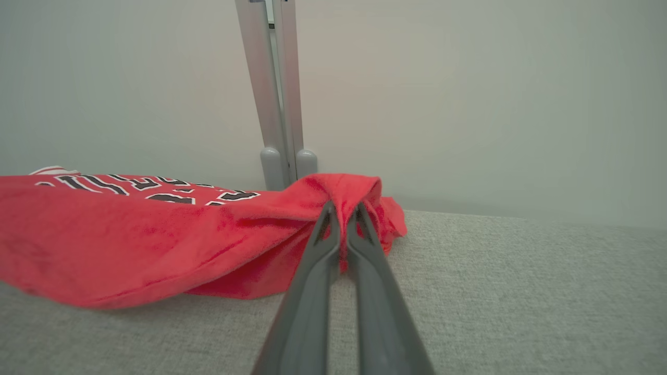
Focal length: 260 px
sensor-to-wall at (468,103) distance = 38 centimetres
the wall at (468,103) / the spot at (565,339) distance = 33 centimetres
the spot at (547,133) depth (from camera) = 40 centimetres
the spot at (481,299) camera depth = 16 centimetres
